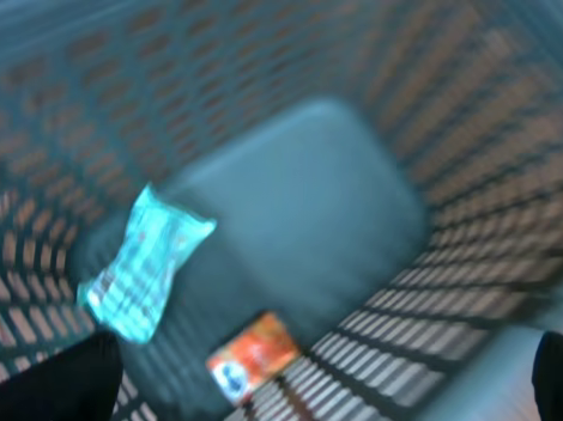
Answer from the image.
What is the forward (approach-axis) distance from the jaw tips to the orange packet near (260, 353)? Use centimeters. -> Approximately 20.9 centimeters
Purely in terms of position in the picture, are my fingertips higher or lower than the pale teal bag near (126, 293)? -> Lower
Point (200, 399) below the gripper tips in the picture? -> Yes
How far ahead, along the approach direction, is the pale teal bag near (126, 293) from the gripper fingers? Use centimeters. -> Approximately 21.9 centimeters
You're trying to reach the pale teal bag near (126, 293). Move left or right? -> Left
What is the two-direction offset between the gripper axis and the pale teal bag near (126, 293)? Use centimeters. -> Left: 18.0 centimeters, then down: 14.9 centimeters
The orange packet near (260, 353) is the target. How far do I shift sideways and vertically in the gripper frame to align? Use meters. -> Left: 0.059 meters, then down: 0.213 meters
